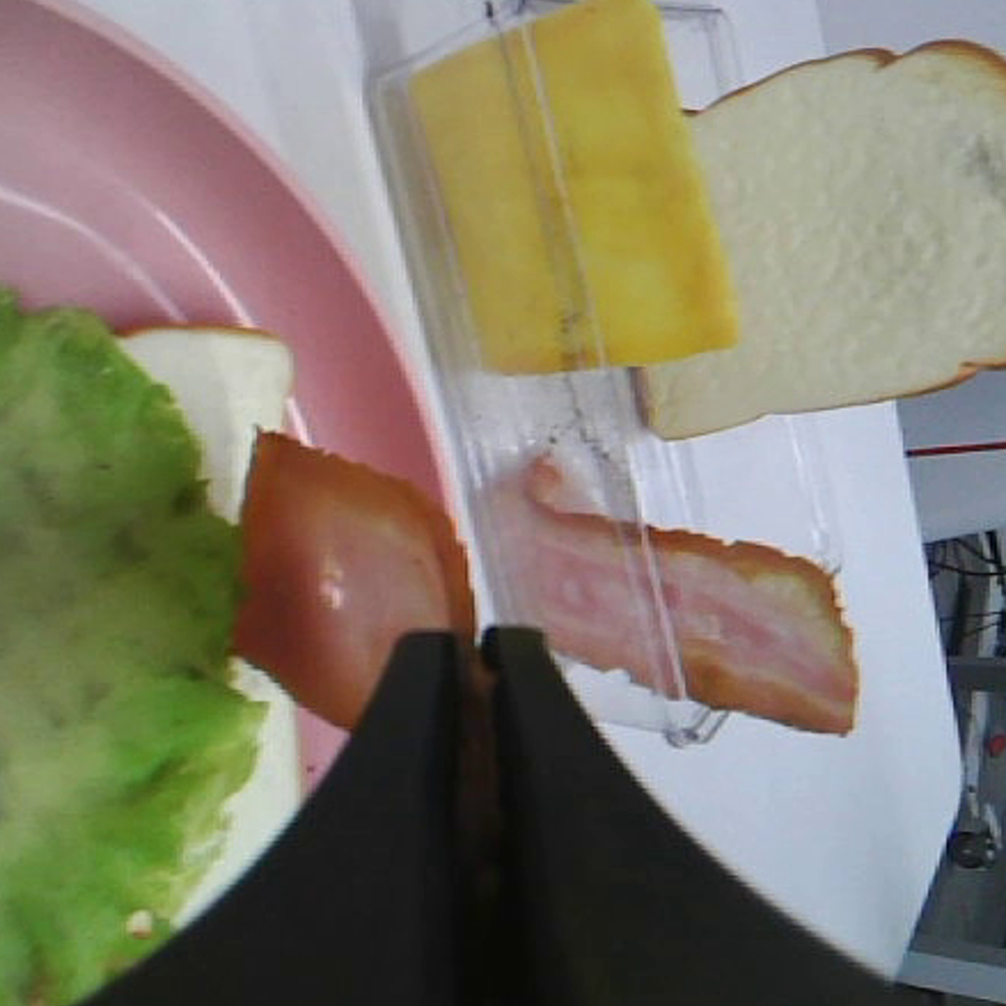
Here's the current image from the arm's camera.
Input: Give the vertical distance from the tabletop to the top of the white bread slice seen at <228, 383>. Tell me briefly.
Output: The top of the white bread slice seen at <228, 383> is 29 millimeters above the tabletop.
